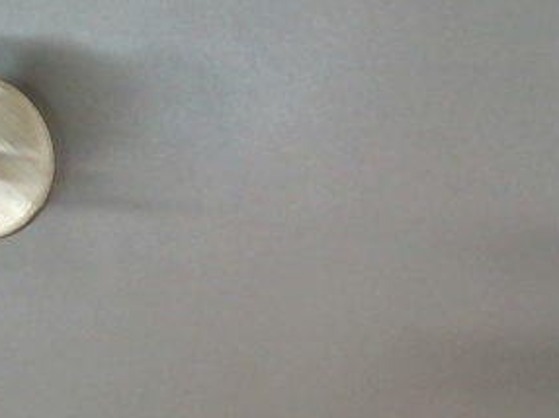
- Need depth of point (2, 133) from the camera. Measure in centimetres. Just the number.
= 62.0
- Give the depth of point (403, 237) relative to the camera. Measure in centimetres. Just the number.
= 59.5
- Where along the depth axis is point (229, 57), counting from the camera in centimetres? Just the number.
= 60.3
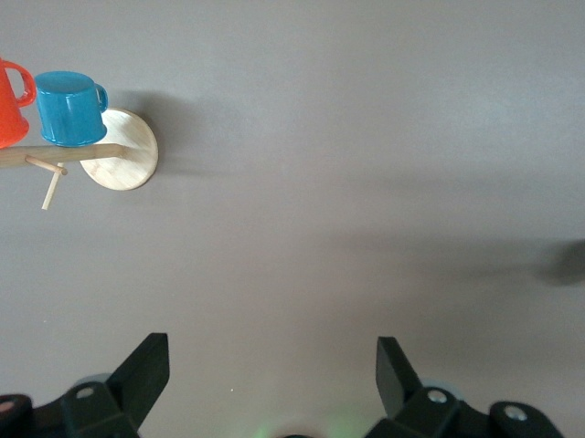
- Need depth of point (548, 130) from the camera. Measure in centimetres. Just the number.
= 54.7
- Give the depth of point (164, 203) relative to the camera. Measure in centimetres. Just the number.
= 59.9
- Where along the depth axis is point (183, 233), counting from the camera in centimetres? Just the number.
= 60.9
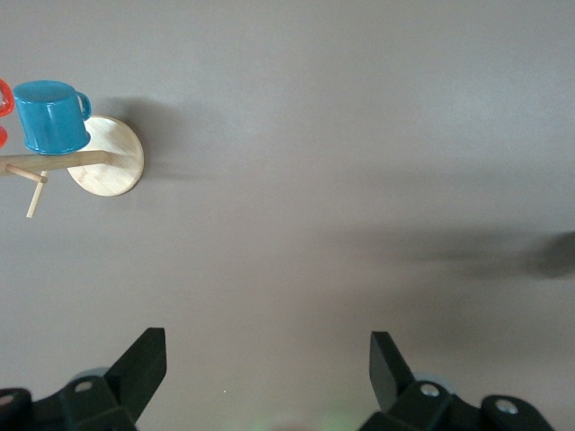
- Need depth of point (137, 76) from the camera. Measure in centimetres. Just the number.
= 54.9
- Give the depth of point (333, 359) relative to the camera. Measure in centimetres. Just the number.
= 64.4
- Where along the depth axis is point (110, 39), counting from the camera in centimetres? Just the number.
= 53.8
